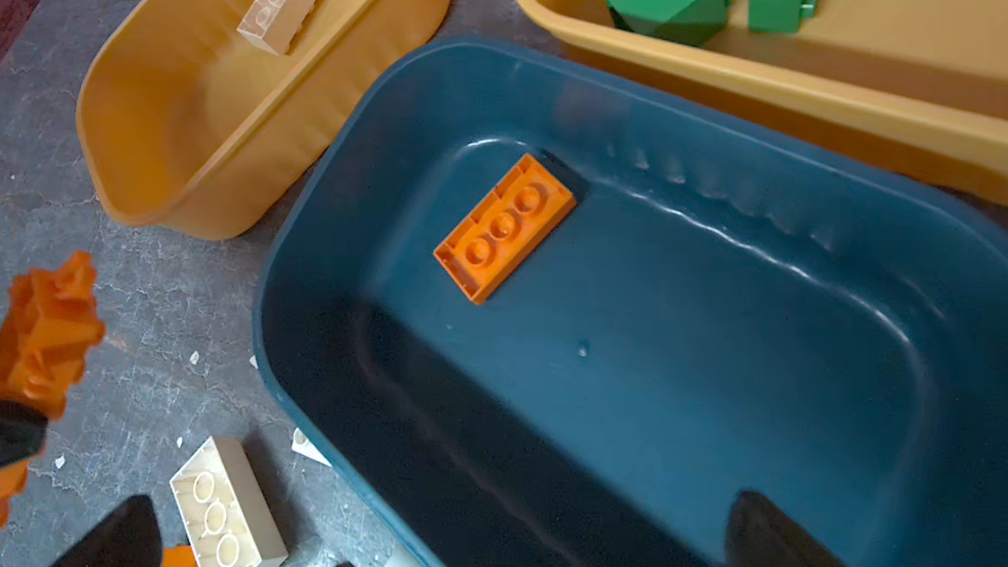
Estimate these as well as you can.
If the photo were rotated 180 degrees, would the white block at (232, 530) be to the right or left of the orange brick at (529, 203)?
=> Right
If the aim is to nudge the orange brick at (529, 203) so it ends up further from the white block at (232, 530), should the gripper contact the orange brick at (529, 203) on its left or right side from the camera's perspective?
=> Left
